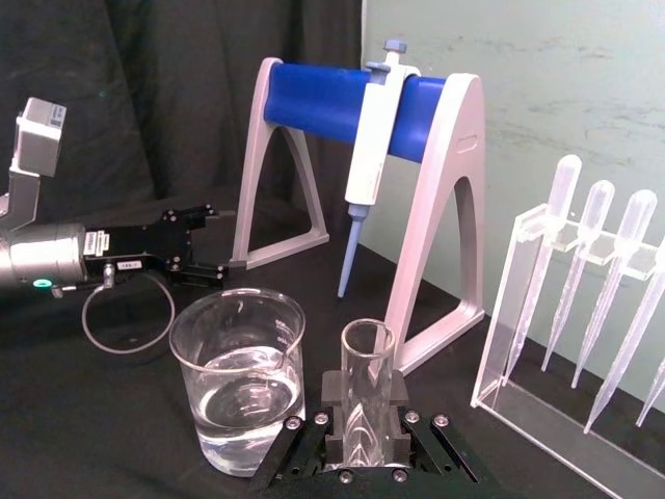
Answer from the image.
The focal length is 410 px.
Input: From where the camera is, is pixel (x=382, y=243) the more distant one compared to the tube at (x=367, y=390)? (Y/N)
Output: Y
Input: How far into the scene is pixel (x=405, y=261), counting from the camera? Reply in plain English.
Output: The z-distance from the camera to pixel (x=405, y=261) is 14.1 in.
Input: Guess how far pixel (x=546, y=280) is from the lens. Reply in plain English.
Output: The estimated depth of pixel (x=546, y=280) from the camera is 29.1 in.
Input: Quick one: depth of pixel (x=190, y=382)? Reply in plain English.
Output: Measured from the camera, pixel (x=190, y=382) is 10.6 in away.
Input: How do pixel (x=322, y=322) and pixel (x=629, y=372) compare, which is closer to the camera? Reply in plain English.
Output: Of pixel (x=629, y=372) and pixel (x=322, y=322), the one nearer the lens is pixel (x=322, y=322).
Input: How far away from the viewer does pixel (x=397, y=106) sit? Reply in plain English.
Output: The distance between the camera and pixel (x=397, y=106) comes out to 13.7 in.
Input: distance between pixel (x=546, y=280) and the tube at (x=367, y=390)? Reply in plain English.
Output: Pixel (x=546, y=280) and the tube at (x=367, y=390) are 28.0 in apart.
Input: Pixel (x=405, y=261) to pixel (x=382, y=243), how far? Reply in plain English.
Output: The straight-line distance between pixel (x=405, y=261) and pixel (x=382, y=243) is 27.7 in.
